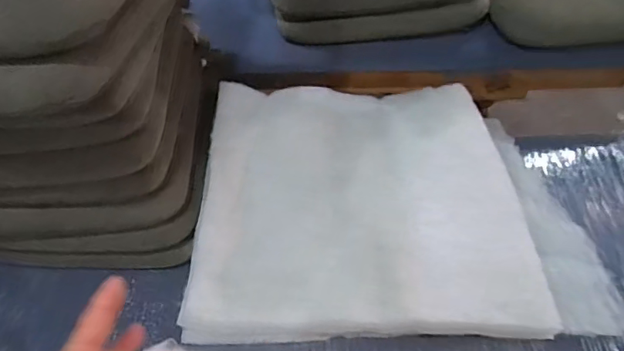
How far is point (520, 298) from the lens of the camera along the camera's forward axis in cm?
77.6

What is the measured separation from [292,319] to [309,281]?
65 mm

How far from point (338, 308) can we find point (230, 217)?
0.227 metres

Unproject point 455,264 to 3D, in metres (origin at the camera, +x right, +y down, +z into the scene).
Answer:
(0.224, 0.140, 0.806)

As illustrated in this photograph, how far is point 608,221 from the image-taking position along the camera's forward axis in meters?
0.956

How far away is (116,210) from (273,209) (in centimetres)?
25.1

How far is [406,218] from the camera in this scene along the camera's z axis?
2.826 feet

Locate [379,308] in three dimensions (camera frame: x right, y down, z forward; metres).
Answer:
(0.101, 0.200, 0.762)

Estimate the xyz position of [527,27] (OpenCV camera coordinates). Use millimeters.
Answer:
(432, -297, 1054)

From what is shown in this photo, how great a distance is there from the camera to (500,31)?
3.530 ft

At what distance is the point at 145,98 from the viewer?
27.66 inches

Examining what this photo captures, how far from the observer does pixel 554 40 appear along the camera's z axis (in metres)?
1.052

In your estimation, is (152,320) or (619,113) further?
(619,113)

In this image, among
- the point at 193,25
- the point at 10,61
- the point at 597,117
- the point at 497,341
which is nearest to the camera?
the point at 10,61

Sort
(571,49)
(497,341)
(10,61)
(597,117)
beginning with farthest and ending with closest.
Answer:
(597,117) → (571,49) → (497,341) → (10,61)

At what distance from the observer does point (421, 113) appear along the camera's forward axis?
3.370 feet

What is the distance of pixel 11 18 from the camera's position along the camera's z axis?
1.500 ft

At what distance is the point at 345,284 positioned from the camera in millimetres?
786

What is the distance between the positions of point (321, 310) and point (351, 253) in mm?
102

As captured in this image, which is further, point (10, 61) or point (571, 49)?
point (571, 49)

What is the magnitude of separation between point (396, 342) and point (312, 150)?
1.203ft

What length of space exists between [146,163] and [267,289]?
27.4cm

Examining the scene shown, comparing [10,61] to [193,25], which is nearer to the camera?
[10,61]
